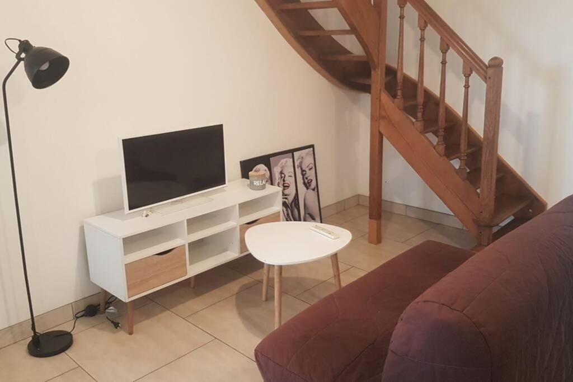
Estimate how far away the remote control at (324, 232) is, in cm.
277.3
